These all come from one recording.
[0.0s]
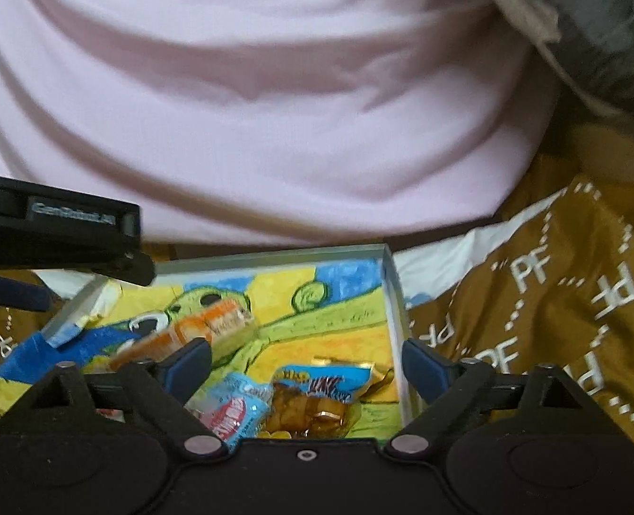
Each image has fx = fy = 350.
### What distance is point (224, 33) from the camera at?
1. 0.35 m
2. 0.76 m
1

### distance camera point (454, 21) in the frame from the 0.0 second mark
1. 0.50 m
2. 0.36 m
2

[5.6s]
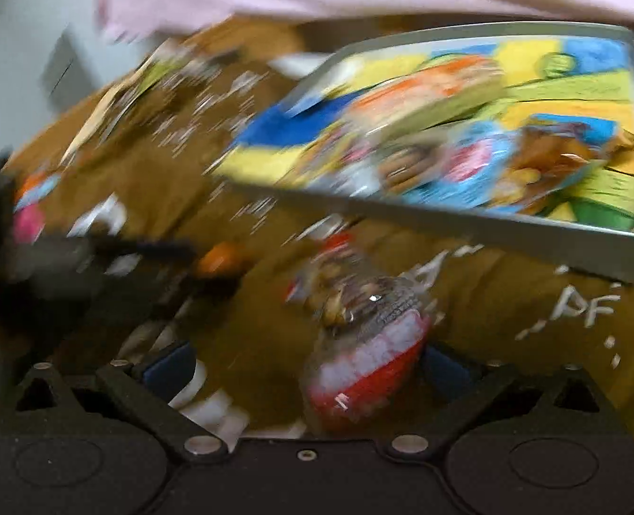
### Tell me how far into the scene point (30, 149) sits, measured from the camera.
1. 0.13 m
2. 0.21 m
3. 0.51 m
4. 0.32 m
3

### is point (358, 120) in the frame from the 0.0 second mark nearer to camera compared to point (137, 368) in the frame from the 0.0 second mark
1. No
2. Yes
1

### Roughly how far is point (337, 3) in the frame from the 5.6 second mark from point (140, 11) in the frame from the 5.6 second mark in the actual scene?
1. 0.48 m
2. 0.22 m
1

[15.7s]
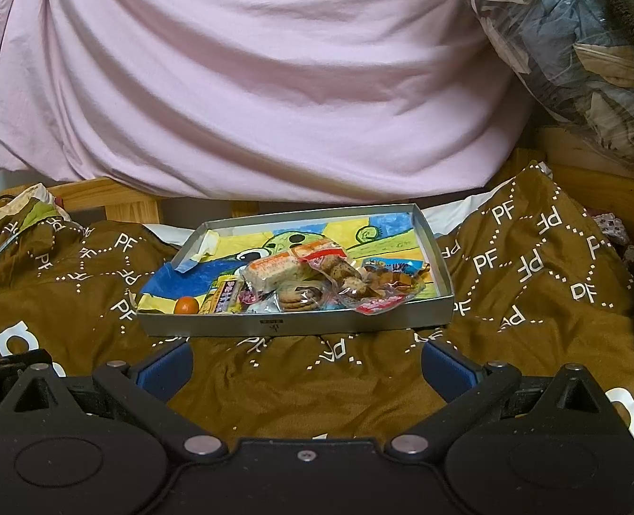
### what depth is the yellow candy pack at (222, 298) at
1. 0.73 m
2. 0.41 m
2

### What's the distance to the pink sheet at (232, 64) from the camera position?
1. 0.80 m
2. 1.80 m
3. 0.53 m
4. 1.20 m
3

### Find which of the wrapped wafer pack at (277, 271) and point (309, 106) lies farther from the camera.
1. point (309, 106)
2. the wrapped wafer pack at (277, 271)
1

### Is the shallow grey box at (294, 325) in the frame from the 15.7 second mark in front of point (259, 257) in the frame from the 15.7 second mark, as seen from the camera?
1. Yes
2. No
1

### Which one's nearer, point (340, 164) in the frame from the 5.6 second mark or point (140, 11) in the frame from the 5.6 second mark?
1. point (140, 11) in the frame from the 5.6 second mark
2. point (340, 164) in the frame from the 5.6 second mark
2

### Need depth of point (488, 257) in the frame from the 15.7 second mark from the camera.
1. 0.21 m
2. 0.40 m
2

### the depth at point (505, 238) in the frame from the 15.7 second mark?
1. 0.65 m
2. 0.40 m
2

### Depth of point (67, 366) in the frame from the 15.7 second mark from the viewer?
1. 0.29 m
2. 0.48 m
1

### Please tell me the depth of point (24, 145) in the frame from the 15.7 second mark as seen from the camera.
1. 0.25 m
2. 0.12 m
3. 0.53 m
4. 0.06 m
3

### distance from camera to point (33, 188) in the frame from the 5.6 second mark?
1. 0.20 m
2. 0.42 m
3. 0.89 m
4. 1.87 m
2

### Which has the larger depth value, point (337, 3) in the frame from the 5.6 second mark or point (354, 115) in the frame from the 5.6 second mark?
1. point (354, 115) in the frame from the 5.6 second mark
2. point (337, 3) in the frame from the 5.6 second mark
2

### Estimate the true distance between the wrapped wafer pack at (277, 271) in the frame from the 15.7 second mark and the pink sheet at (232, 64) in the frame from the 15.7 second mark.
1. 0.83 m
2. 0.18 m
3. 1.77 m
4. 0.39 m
4

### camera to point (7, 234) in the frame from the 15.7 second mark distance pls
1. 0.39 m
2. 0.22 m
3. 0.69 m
1

